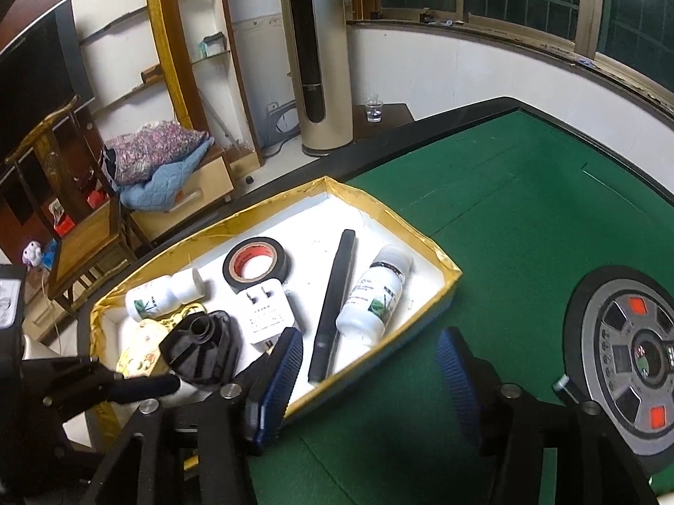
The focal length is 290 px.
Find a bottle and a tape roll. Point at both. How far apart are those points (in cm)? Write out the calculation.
Bottle: at (364, 317), depth ≈ 19.1 cm
Tape roll: at (260, 246), depth ≈ 26.1 cm
Offset in the image plane ≈ 11.0 cm
Depth offset = 26.1 - 19.1 = 7.0 cm
Straight-line distance = √(offset in the image plane² + depth offset²) = √(11.0² + 7.0²) = 13.0 cm
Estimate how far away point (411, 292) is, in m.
0.236
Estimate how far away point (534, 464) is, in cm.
4.7
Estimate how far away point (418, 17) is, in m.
1.153
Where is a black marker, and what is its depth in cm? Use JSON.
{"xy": [326, 332], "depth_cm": 20.5}
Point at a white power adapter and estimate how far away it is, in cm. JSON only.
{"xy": [263, 315], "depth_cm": 20.2}
